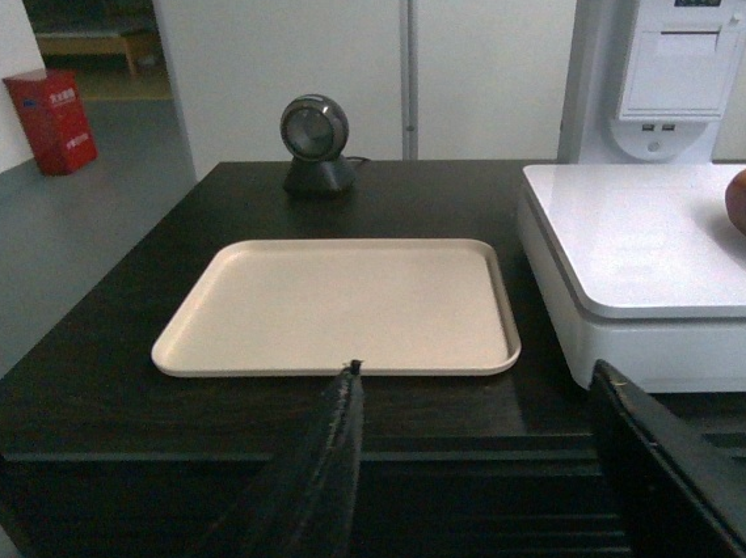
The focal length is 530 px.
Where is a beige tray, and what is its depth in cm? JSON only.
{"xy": [411, 307], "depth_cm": 49.5}
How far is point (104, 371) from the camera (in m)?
0.424
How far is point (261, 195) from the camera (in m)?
0.742
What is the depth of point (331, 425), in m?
0.082
